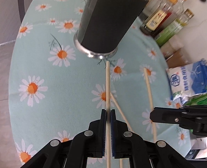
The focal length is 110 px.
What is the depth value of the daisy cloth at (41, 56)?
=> 207 mm
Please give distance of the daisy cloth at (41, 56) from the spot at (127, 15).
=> 191 mm
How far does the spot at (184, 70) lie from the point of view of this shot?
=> 274 mm
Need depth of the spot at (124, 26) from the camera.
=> 185 mm
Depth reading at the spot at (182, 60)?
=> 283 mm
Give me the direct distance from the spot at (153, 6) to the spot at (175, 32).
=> 155 mm
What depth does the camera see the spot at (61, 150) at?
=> 65 mm
